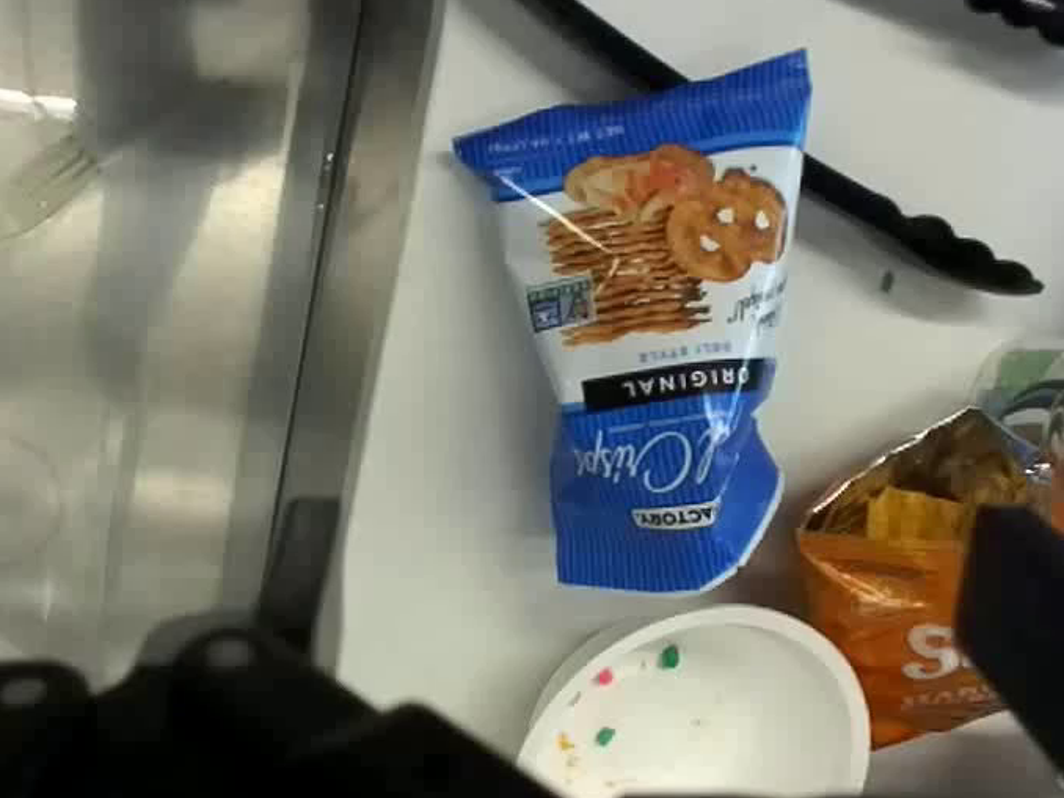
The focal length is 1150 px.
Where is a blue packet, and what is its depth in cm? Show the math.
Location: (644, 186)
Endpoints: (629, 101), (737, 568)
Size in the image = √((737 − 629)² + (568 − 101)²) = 479 px
Actual size ≈ 16.2 cm
Depth = focal length × actual size ÷ size in the image = 1150 × 16.2 ÷ 479 = 38.9 cm
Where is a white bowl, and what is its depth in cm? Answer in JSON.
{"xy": [699, 704], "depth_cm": 49.9}
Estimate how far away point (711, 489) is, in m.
0.371
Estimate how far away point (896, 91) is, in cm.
44.0
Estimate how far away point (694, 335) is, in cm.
37.0
